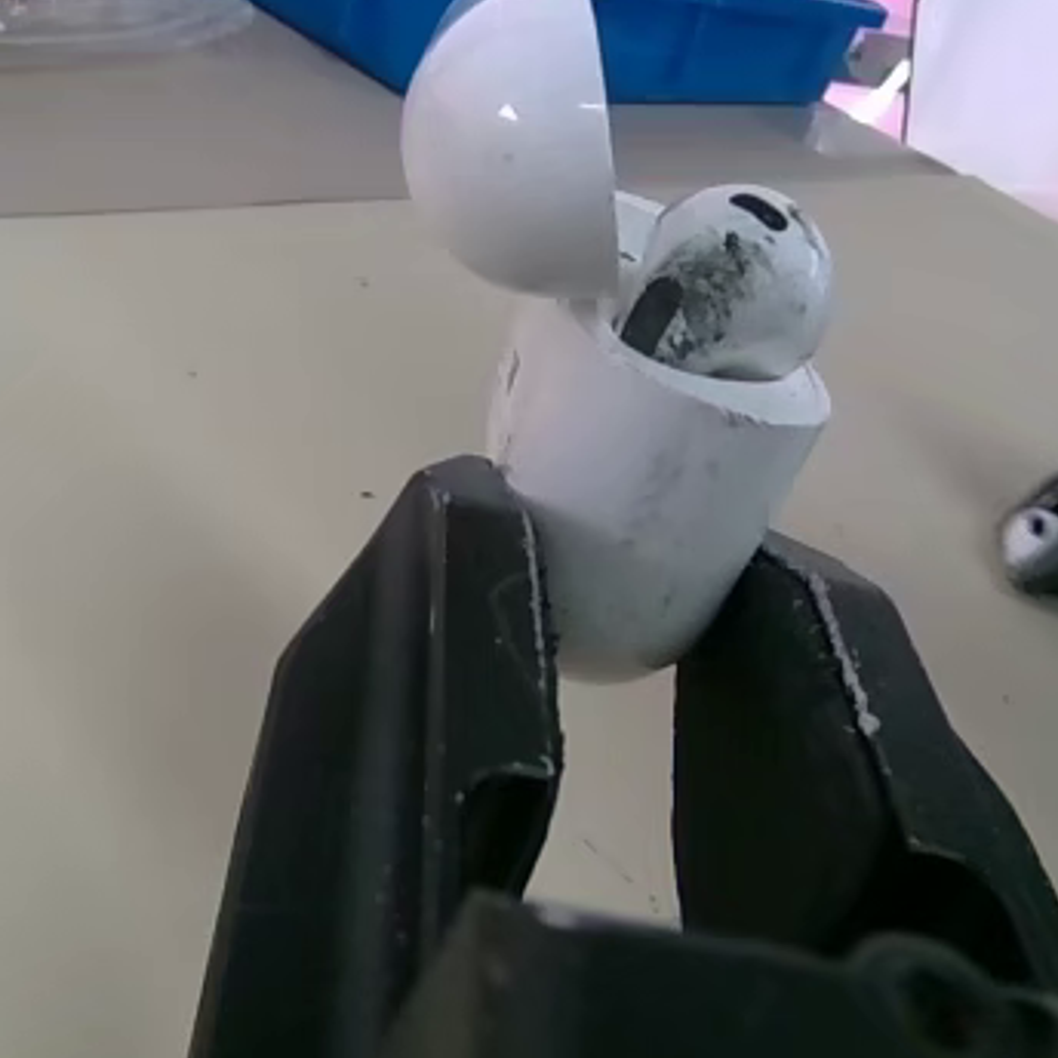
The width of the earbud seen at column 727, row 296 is 12mm.
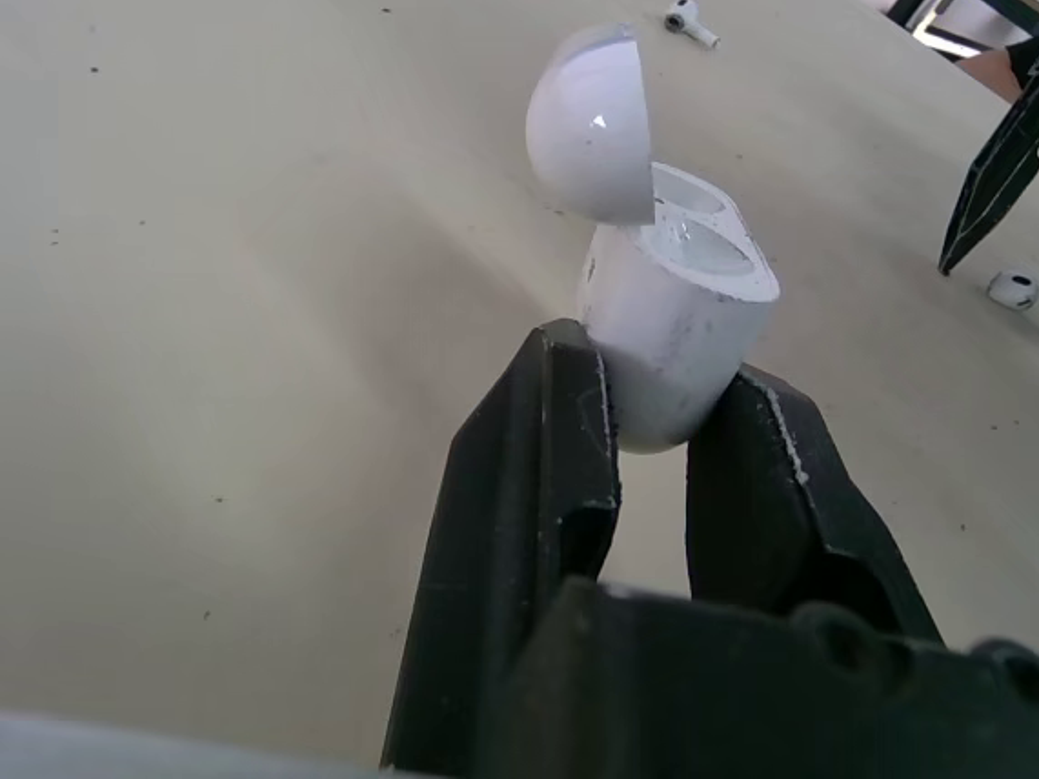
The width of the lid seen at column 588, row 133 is 13mm.
